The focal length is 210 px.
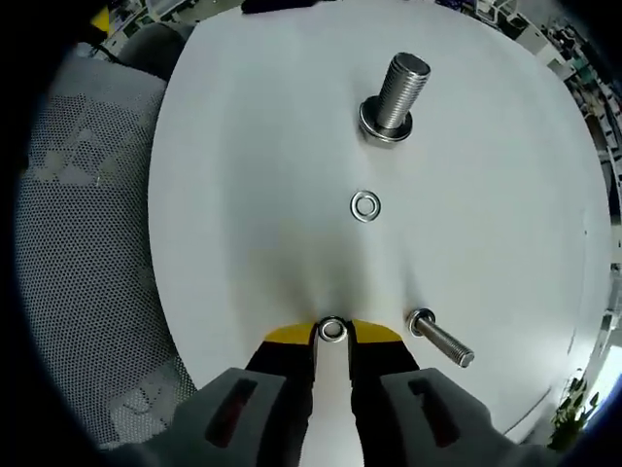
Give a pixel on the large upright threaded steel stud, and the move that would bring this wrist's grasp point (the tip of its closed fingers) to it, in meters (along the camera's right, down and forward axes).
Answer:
[393,100], offset (0.025, -0.124, -0.040)

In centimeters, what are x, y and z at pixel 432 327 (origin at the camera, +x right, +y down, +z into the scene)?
(6.5, 5.8, 10.0)

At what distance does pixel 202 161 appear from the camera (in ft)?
0.43

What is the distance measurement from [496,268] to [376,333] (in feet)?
0.42

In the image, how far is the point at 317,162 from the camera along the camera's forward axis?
132mm

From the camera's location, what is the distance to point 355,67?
138mm

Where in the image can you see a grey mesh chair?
[88,292]

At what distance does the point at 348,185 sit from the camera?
131 mm

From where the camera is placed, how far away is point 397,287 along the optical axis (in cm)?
12.7

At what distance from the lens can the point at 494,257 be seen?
0.13 metres

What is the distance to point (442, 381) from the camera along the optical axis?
0.157 feet

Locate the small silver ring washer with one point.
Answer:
(332, 330)

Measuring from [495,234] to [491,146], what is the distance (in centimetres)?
8.6

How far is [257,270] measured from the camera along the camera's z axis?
0.13m

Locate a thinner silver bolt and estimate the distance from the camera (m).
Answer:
(439, 338), 0.088 m

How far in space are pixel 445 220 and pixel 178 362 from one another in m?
0.26

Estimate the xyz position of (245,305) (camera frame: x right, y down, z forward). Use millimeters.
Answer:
(-54, 51, 126)

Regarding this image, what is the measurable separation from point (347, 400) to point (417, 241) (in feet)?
0.45

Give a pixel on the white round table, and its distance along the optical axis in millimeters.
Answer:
(253, 194), 131 millimeters
